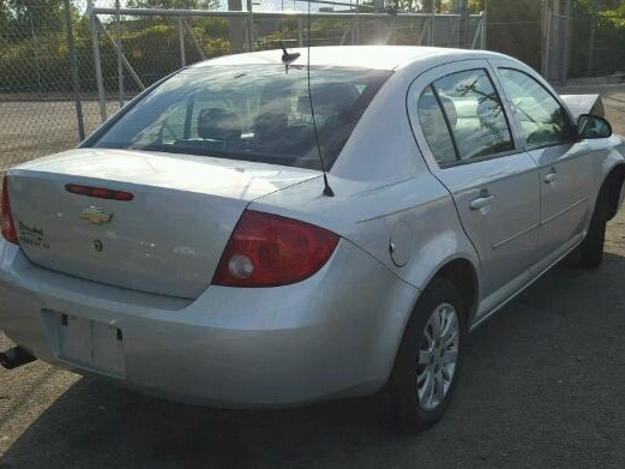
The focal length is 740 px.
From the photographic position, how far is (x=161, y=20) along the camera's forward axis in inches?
389

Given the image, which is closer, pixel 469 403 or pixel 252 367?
pixel 252 367

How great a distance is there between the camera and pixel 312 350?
2.53 m

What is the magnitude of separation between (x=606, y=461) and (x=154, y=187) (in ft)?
6.68

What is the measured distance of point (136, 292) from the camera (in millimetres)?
2692

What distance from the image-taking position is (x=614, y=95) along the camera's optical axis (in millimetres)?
19882

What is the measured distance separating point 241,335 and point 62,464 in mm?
1056

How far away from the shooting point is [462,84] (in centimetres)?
368

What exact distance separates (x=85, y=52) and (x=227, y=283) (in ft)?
30.4

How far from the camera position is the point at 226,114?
132 inches

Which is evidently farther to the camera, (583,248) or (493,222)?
(583,248)

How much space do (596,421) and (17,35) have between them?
283 inches

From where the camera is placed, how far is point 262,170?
2839mm

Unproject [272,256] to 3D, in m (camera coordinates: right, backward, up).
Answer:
(-0.13, -2.51, -0.07)

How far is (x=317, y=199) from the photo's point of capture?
2628mm

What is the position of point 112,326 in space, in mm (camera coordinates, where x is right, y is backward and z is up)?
(-715, -2652, -329)

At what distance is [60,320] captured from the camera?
283cm

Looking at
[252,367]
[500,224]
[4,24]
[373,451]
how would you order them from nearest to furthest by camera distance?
[252,367] → [373,451] → [500,224] → [4,24]

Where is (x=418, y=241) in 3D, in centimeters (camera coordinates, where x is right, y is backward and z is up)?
(41, -291, -3)

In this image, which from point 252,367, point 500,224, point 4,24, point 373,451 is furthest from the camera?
point 4,24

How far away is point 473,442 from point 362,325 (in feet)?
2.75

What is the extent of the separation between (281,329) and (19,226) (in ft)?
4.21

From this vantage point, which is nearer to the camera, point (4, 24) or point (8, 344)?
point (8, 344)
